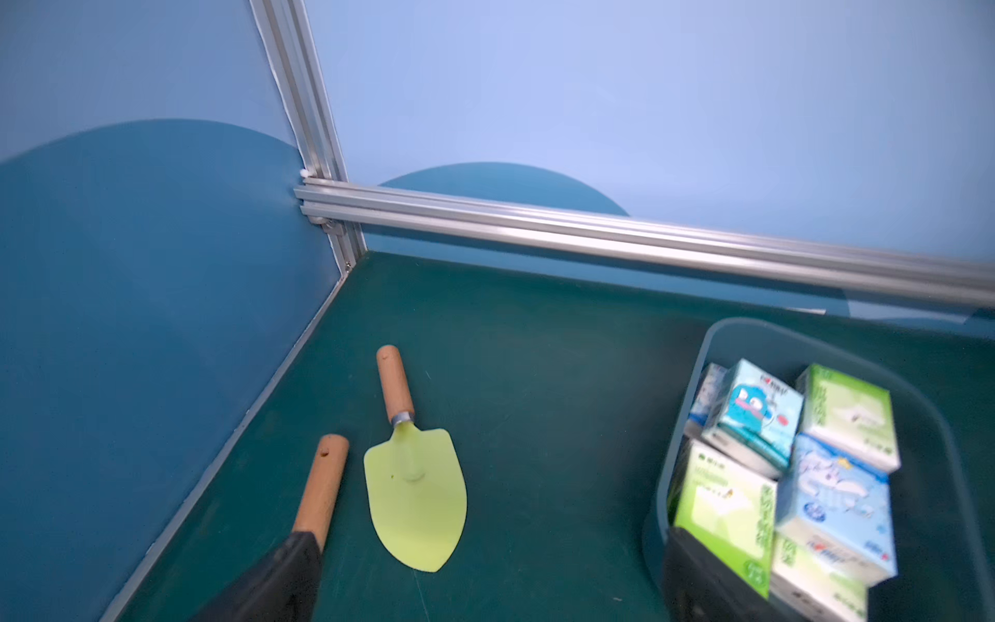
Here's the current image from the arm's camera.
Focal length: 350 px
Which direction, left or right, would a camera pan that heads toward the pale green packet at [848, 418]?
Right.
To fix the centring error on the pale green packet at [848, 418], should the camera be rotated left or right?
Right.
